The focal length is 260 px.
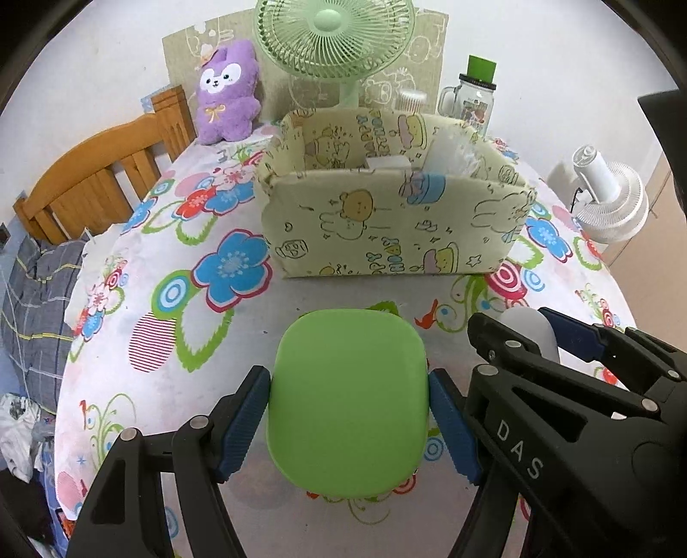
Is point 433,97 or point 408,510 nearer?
point 408,510

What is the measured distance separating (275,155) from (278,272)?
101 mm

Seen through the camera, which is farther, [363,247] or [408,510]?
[363,247]

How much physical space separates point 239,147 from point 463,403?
0.493 metres

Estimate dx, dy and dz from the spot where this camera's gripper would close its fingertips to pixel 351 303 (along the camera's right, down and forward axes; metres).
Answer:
(0.004, -0.032, 0.077)

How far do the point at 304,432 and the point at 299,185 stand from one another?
0.127 meters

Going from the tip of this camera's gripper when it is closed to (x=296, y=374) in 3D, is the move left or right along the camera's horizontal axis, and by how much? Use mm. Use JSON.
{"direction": "left", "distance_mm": 23}

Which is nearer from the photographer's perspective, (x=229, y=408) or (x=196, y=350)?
(x=229, y=408)

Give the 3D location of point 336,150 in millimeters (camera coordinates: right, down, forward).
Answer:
(-11, -164, 258)

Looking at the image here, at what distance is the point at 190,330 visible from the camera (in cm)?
19.2

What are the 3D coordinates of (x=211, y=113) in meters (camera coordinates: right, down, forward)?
(-0.253, -0.349, 0.354)

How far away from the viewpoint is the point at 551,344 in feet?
0.348

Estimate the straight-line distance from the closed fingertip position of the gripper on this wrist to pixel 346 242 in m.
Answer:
0.092

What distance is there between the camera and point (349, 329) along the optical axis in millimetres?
127

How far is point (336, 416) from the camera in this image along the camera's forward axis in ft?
0.349

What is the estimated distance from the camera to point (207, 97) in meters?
0.330

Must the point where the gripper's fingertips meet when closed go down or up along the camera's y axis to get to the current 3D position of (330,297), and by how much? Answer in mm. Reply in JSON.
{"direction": "up", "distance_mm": 37}

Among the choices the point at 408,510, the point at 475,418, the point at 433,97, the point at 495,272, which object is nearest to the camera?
the point at 475,418

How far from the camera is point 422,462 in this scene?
0.466 feet

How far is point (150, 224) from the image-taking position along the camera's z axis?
0.275 metres

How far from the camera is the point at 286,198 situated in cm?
14.4

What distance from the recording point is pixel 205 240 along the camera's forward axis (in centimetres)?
25.1

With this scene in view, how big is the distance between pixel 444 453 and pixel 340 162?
0.294 metres

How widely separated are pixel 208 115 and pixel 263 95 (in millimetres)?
141

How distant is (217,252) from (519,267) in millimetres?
310

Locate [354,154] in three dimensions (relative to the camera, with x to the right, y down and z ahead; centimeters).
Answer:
(0.8, -16.1, 26.2)

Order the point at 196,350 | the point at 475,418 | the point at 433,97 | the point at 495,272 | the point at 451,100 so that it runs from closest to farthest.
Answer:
the point at 475,418 → the point at 196,350 → the point at 495,272 → the point at 451,100 → the point at 433,97
